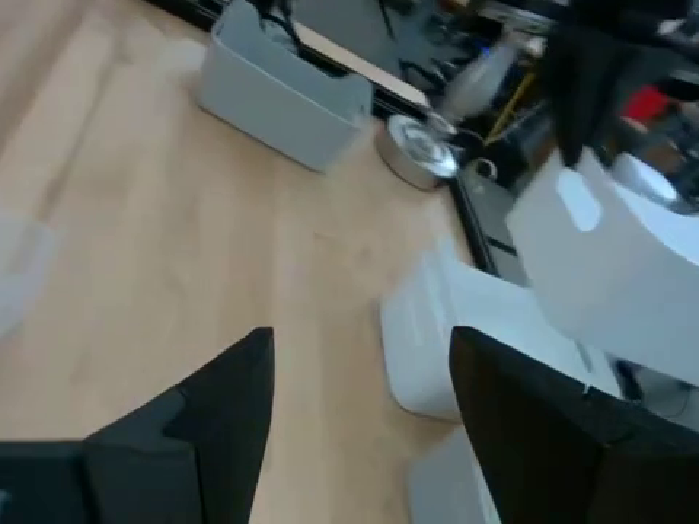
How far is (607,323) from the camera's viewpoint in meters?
0.286

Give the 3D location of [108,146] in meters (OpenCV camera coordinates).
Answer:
(-0.215, -0.103, 0.407)

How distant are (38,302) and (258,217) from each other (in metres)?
0.212

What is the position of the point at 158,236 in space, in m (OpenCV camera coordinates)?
(-0.158, -0.021, 0.380)

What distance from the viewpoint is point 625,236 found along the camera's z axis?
0.875ft

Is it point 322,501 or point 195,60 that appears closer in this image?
point 322,501

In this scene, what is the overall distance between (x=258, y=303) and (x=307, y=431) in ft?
0.367

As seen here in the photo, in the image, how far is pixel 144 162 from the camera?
419mm

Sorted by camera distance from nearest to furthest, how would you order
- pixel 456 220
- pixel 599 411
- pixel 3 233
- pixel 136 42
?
pixel 599 411
pixel 3 233
pixel 136 42
pixel 456 220

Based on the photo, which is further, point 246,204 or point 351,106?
point 351,106

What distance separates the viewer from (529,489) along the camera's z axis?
0.252ft

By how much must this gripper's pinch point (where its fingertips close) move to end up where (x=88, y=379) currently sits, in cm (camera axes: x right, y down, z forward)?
(-16.7, 5.5, 17.6)

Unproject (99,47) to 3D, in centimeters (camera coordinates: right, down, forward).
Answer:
(-26.3, -22.6, 47.8)

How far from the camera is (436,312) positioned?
39.4 centimetres

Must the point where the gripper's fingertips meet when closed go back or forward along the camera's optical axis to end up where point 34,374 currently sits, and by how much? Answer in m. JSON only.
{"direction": "forward", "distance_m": 0.160}

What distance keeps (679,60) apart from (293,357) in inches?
13.00

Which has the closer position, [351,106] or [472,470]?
[472,470]

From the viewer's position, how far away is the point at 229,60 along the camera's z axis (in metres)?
0.473

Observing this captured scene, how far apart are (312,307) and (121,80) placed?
303 millimetres

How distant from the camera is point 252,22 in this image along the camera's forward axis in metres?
0.568

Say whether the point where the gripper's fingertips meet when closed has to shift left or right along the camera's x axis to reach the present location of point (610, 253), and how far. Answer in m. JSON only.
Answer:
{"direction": "right", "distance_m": 0.143}

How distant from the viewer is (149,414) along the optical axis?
0.209ft

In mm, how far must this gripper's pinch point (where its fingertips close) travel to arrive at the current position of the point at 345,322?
334

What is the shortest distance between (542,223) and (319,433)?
220 millimetres

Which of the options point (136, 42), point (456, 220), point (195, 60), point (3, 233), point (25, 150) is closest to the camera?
point (3, 233)

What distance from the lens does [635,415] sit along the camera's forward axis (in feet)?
0.225

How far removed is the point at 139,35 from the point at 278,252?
318 mm
